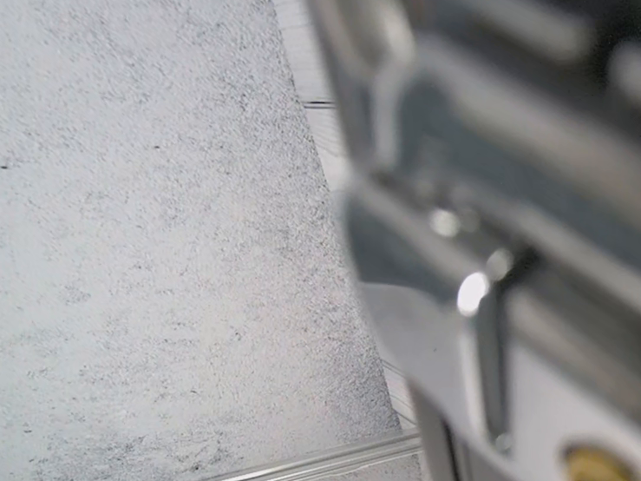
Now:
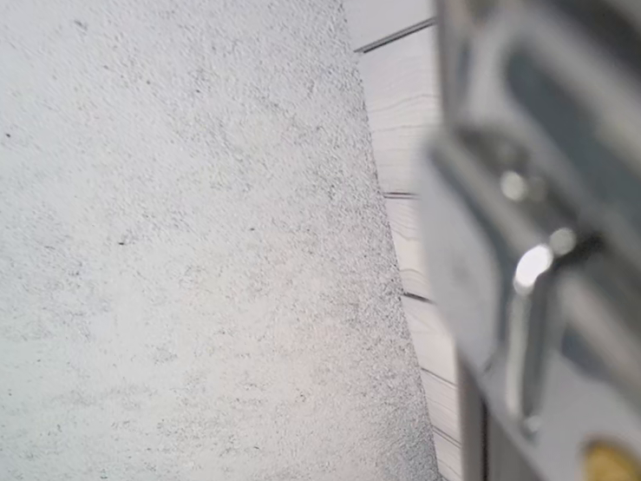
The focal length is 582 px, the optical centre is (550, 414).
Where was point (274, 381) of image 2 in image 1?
[205, 319]
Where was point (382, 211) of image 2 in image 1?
[303, 123]
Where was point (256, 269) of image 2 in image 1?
[168, 194]
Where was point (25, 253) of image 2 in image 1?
out of view
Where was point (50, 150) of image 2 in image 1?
out of view
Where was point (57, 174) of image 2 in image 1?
out of view
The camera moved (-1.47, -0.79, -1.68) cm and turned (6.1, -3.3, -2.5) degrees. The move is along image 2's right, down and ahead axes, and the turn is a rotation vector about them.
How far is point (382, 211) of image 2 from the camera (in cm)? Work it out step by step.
In image 1: (303, 123)
Lens distortion: small, but non-square pixels can throw off triangulation
Depth ≈ 59.3 cm
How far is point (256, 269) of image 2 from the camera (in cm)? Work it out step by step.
In image 1: (168, 194)
Lens distortion: small, but non-square pixels can throw off triangulation
Depth ≈ 59.7 cm
